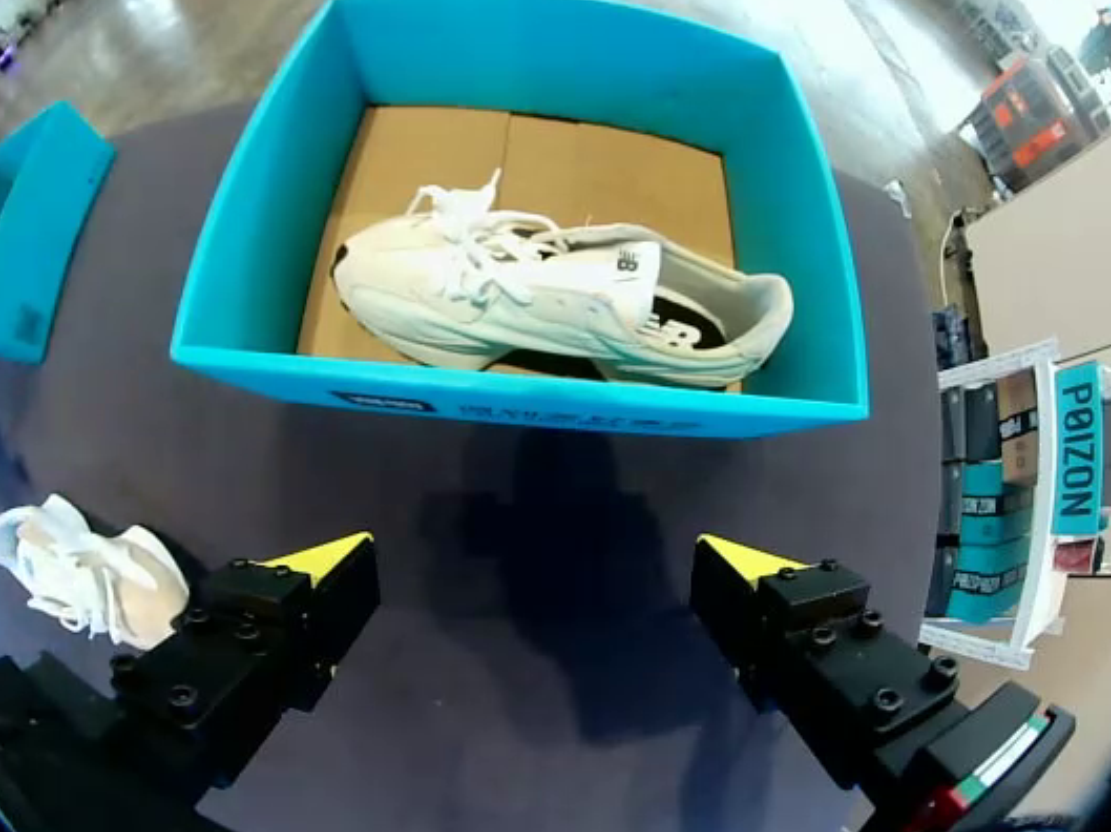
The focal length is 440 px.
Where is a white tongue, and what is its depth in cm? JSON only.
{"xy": [618, 274], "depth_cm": 21.7}
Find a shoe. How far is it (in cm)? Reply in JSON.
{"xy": [458, 284], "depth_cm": 23.6}
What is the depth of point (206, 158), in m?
0.33
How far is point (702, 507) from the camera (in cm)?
31.7
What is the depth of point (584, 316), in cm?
21.6
